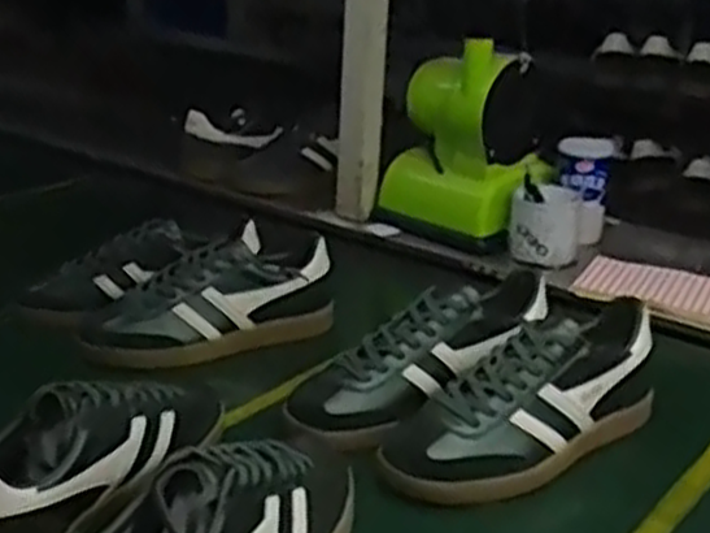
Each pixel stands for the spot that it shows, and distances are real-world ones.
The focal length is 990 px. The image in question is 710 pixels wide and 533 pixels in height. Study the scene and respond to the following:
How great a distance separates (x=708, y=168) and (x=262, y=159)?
3.086 ft

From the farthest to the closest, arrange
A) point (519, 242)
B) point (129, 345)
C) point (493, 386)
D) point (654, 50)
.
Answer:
point (654, 50) > point (519, 242) > point (129, 345) > point (493, 386)

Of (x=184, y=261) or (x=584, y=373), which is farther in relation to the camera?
(x=184, y=261)

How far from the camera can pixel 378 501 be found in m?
0.793

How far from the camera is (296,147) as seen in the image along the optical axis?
1.436 meters

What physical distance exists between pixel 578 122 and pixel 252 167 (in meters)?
0.826

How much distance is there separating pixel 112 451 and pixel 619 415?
43.2 centimetres

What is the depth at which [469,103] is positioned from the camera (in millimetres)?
1191

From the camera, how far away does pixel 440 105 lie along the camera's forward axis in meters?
1.236

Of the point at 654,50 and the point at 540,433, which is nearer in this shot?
the point at 540,433

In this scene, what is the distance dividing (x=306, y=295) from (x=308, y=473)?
1.109ft

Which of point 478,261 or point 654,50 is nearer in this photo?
point 478,261

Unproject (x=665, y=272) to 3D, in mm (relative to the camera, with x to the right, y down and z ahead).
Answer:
(355, 7, 1146)

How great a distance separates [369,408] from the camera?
0.832 meters

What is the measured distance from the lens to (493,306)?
37.19 inches

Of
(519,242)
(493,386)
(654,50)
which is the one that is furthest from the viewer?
(654,50)

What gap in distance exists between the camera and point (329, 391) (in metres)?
0.827

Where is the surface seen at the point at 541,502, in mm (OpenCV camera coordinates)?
(163, 205, 867)

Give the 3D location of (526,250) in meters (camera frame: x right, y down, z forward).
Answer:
(0.200, -0.019, 1.163)

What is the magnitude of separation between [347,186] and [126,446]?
2.124 feet

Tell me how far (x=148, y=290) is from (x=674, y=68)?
127.9cm

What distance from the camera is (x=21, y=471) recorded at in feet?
2.276

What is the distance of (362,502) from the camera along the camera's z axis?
783 mm
